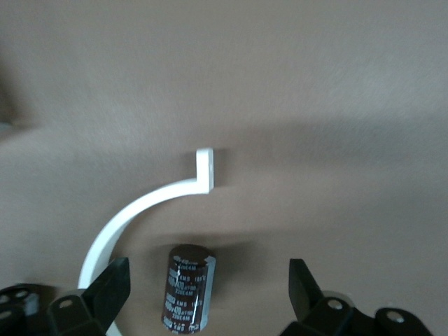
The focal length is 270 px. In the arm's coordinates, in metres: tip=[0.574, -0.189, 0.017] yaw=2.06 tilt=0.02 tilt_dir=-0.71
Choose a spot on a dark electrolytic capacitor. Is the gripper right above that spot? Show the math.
Dark electrolytic capacitor: at (188, 287)
Spot straight below the gripper: (209, 273)
Gap right in the picture ~ -0.013 m
Gap up in the picture ~ -0.007 m
Picture right, in the arm's axes = (cos(yaw), sin(yaw)) = (cos(2.06), sin(2.06)) = (-0.470, 0.883)
Picture up, in the arm's axes = (-sin(yaw), cos(yaw)) = (-0.883, -0.470)
Move = gap right * picture right + gap up * picture up = -0.013 * (-0.470, 0.883) + (-0.007) * (-0.883, -0.470) = (0.012, -0.008) m
New position = tip + move = (0.574, -0.189) + (0.012, -0.008) = (0.586, -0.197) m
Length of the move = sqrt(0.012**2 + (-0.008)**2) = 0.014 m
Lined up (within 0.02 m)? 0.014 < 0.02, so yes
